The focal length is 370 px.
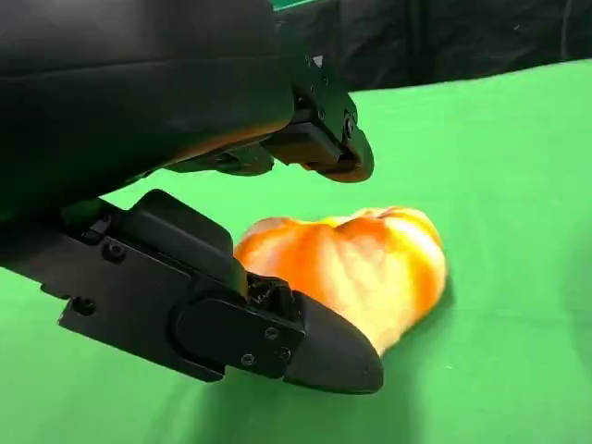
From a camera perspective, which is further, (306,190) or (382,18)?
(382,18)

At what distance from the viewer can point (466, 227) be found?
201 mm

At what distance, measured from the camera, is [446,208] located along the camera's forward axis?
0.219 m

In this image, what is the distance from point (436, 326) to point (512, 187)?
11.8cm

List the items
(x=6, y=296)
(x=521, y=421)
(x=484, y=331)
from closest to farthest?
(x=521, y=421)
(x=484, y=331)
(x=6, y=296)

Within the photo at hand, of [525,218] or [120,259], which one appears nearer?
[120,259]

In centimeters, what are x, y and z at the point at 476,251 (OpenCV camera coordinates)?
(8.9, 1.4, 18.4)

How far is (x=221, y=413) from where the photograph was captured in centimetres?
14.5

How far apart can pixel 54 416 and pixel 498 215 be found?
24.3cm

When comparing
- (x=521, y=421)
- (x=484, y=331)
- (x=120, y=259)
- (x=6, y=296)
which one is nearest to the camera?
(x=120, y=259)

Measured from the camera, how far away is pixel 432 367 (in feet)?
0.456

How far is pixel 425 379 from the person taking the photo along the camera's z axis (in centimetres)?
13.6

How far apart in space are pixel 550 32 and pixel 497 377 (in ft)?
2.289

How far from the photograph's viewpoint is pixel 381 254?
140mm

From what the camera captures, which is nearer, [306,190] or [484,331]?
[484,331]

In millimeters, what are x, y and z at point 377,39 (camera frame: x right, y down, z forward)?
(147, -355, 694)

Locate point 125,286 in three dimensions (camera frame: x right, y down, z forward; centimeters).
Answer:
(-3.8, 1.4, 7.9)

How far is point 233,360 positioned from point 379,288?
66mm

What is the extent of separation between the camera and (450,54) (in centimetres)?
66.8

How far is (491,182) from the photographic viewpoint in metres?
0.230

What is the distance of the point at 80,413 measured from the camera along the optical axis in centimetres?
16.1

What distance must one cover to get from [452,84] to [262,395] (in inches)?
15.71
